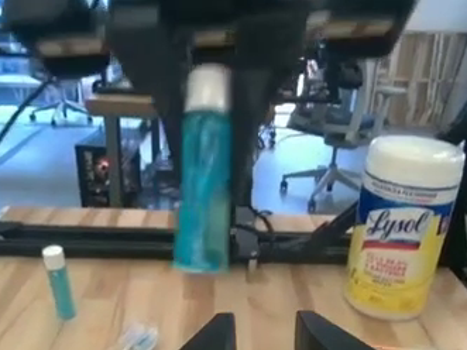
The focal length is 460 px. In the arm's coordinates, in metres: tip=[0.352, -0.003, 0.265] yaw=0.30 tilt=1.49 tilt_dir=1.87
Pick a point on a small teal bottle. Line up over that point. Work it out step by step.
Small teal bottle: at (203, 219)
Going straight down, the gripper lands: below the image
Offset right in the image ≈ -0.020 m
Offset up in the image ≈ 0.091 m
Image right, in the arm's axes = (cos(yaw), sin(yaw)) = (cos(0.30), sin(0.30)) = (0.955, 0.296)
Image up, in the arm's axes = (-sin(yaw), cos(yaw)) = (-0.296, 0.955)
Move = offset right * image right + offset up * image up = -0.020 * (0.955, 0.296) + 0.091 * (-0.296, 0.955) = (-0.046, 0.081) m
Target = tip + move = (0.352, -0.003) + (-0.046, 0.081) = (0.306, 0.078) m
Length of the move = sqrt((-0.046)^2 + 0.081^2) = 0.093 m
Lined up to begin with (within 0.02 m)? 0.093 >= 0.02, so no
